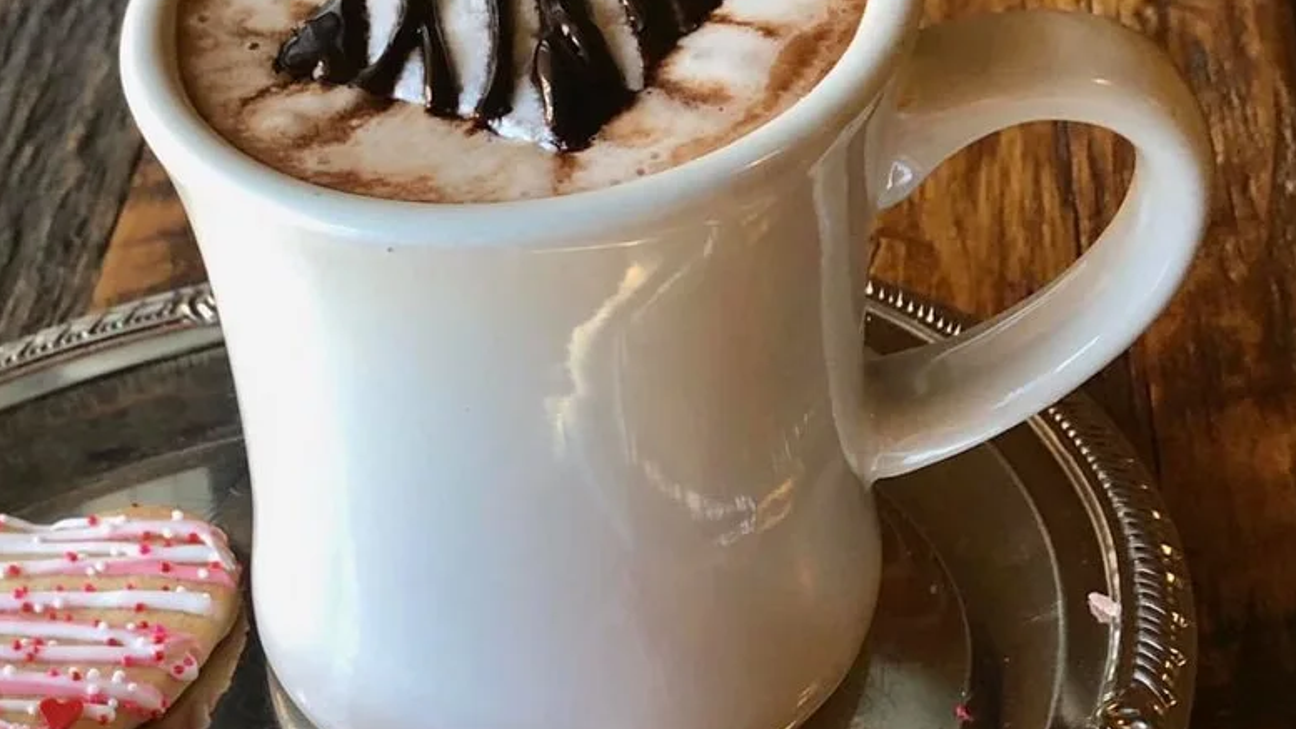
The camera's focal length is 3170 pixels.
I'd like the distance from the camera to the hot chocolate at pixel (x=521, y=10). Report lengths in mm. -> About 336mm.
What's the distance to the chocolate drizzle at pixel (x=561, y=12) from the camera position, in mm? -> About 333mm.
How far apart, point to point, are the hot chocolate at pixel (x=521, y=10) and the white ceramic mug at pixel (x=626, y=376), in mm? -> About 41mm.
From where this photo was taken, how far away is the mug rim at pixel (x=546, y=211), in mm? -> About 312mm.
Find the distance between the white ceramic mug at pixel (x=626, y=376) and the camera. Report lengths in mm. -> About 328mm.
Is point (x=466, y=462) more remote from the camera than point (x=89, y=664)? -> No.
